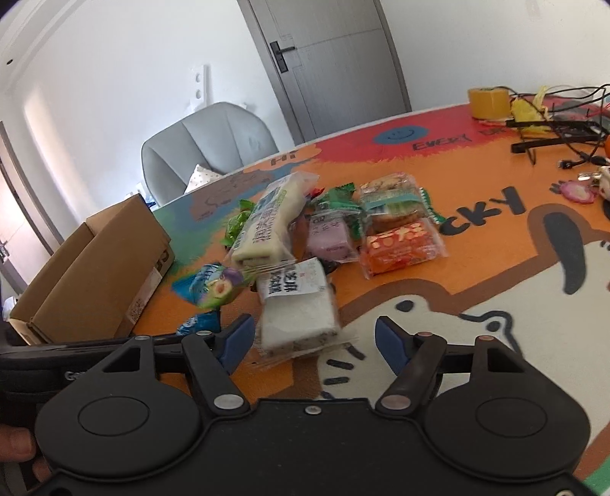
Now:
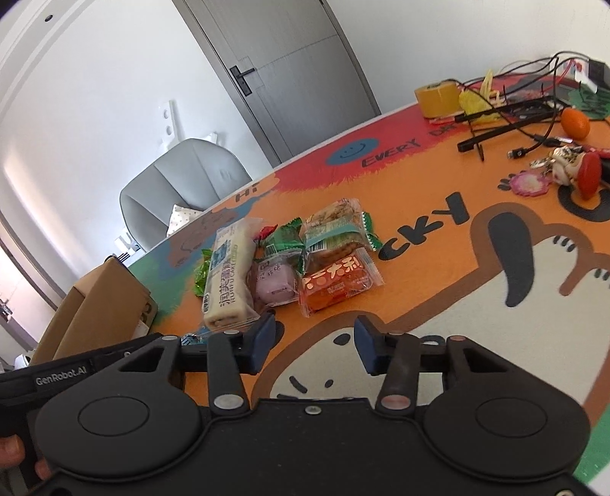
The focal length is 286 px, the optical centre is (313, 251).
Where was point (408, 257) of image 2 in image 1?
[469, 235]
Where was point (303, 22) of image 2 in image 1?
[350, 10]
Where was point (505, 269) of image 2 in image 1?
[561, 261]
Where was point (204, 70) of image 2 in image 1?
[244, 41]
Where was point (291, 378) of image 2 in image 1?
[344, 343]
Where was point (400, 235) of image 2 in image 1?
[460, 214]
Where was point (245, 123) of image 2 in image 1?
[276, 99]
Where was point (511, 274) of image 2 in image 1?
[567, 266]
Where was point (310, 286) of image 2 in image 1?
[376, 245]
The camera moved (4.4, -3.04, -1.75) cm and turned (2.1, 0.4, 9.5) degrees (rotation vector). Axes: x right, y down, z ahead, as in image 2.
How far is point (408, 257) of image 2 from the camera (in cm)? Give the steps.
Same point in image 1: (469, 235)
Lens distortion: too large to triangulate
Depth: about 22.6 cm
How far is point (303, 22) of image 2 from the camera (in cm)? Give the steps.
Same point in image 1: (350, 10)
Lens distortion: too large to triangulate
Depth: about 143.6 cm
